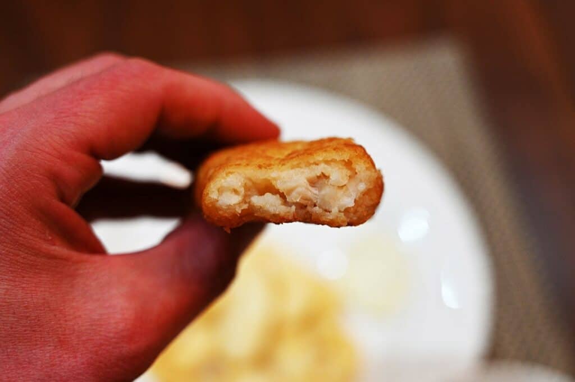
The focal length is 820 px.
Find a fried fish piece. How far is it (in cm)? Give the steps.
Pixel: (290, 184)
Endpoints: (195, 186), (381, 181)
Apparent size = √((381 - 195)² + (186 - 181)²) = 186 px
True size ≈ 4.2 cm
Distance = focal length × true size / apparent size = 820 × 4.2 / 186 = 18.5 cm
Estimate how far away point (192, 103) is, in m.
0.229
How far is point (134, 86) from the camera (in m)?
0.211
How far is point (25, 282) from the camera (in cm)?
18.8
